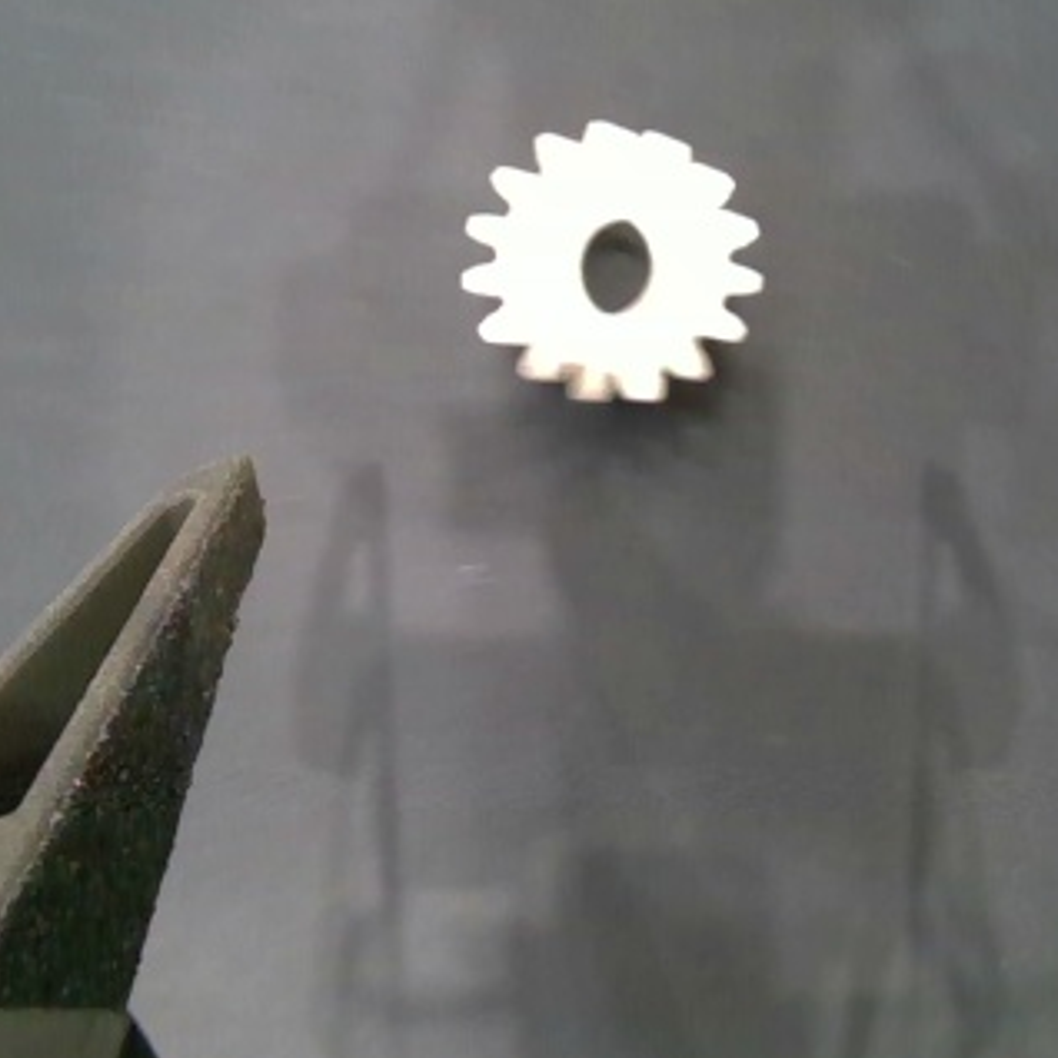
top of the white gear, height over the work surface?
~2.4 cm.

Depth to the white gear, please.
~16.6 cm.

